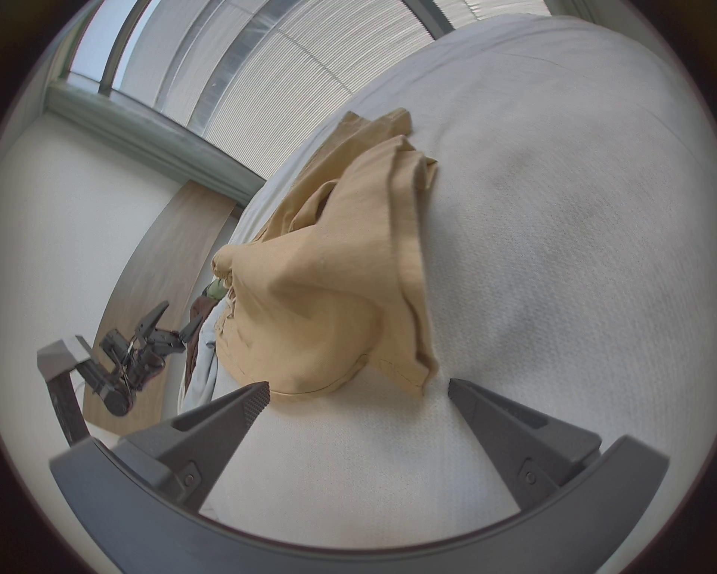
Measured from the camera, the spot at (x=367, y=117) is 30.2cm away.
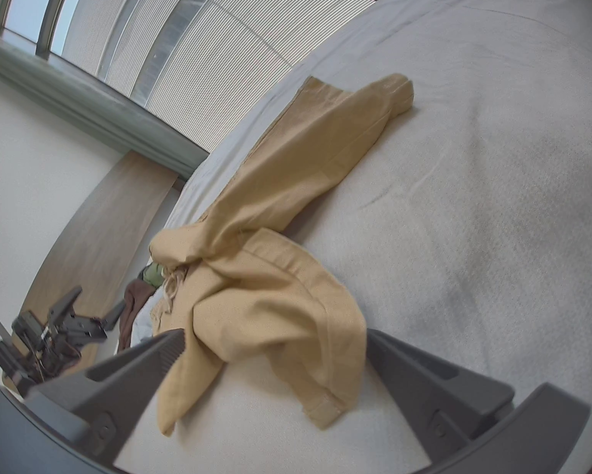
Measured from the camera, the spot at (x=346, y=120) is 14.3cm away.
